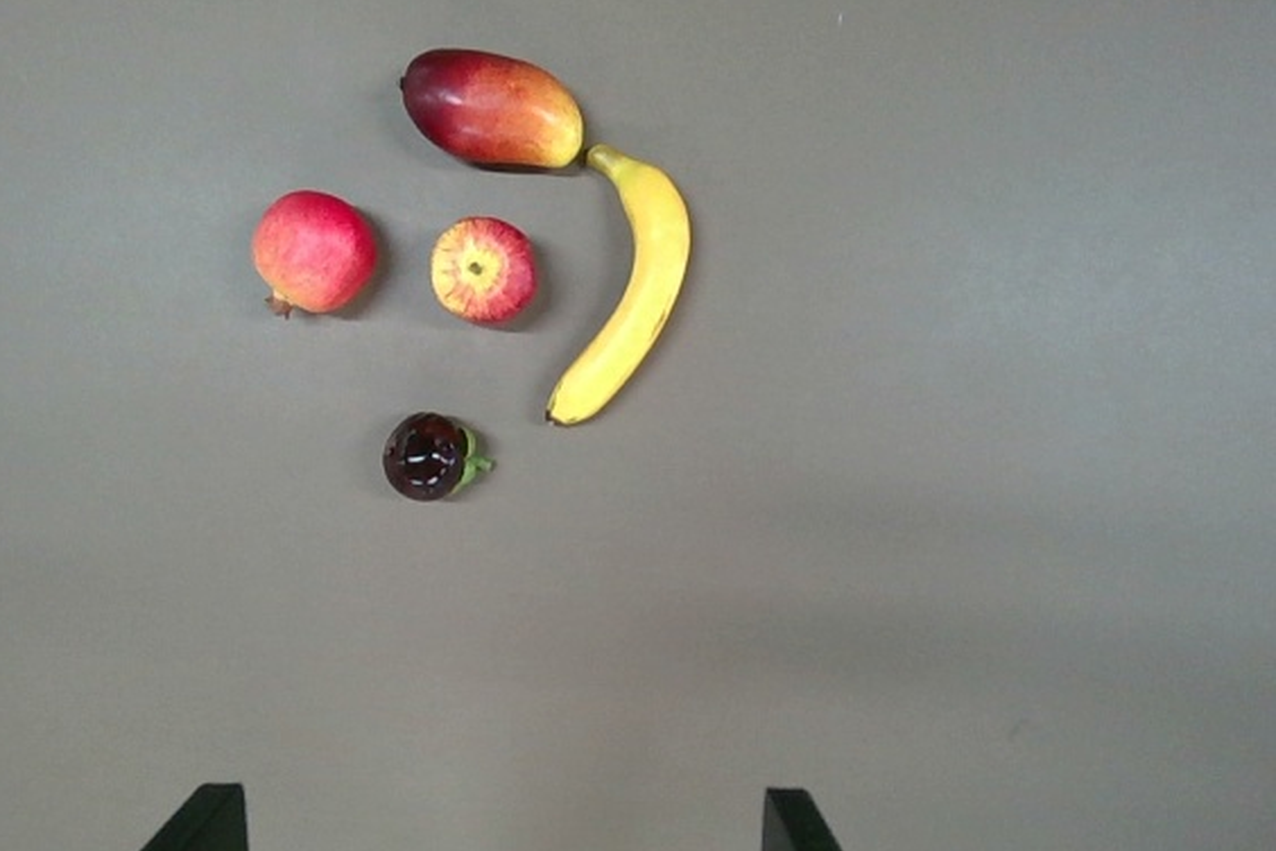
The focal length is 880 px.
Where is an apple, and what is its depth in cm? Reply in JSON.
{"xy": [485, 265], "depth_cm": 56.4}
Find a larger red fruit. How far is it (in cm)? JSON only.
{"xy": [313, 245], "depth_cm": 56.4}
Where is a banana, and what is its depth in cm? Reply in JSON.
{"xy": [593, 379], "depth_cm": 60.1}
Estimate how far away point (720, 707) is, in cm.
67.0
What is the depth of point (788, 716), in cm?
66.9
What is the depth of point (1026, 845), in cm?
67.6
